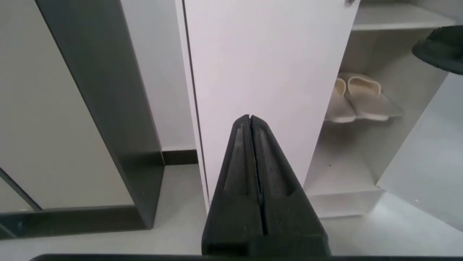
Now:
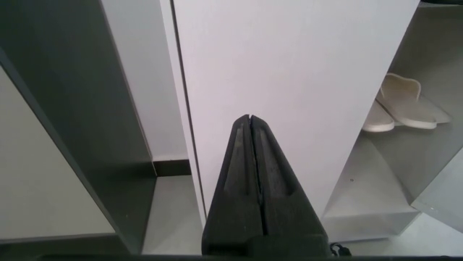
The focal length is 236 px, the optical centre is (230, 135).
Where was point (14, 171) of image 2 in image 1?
[64, 151]
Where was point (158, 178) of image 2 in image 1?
[166, 166]
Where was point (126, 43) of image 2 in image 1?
[143, 51]
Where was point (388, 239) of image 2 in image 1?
[362, 216]
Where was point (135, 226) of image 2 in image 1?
[149, 203]
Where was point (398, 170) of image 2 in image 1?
[368, 157]
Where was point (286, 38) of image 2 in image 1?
[264, 54]
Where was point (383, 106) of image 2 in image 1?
[349, 103]
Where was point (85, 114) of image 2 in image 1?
[115, 109]
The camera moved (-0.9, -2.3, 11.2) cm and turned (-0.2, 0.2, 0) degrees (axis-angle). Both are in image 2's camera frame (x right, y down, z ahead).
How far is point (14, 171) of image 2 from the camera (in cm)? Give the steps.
In image 1: (64, 151)
Lens distortion: small
Corrected for the turn = (64, 151) rotated by (0.2, -0.2, 0) degrees = (63, 150)
Disparity in x = 63 - 14 = 49 px
Pixels from centre = 63 - 230 = -167 px
Depth = (focal length × move right - pixels from centre × move ahead) / disparity = (236 × (-0.9) - (-167) × 11.2) / 49 = (-212.4 - (-1870.4)) / 49 = 1658 / 49 = 33.8 cm
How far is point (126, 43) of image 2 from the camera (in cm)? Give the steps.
In image 1: (143, 51)
Lens distortion: small
Corrected for the turn = (143, 51) rotated by (0.2, -0.2, 0) degrees = (142, 50)
Disparity in x = 142 - 126 = 16 px
Pixels from centre = 142 - 230 = -88 px
Depth = (focal length × move right - pixels from centre × move ahead) / disparity = (236 × (-0.9) - (-88) × 11.2) / 16 = (-212.4 - (-985.6)) / 16 = 773.2 / 16 = 48.3 cm
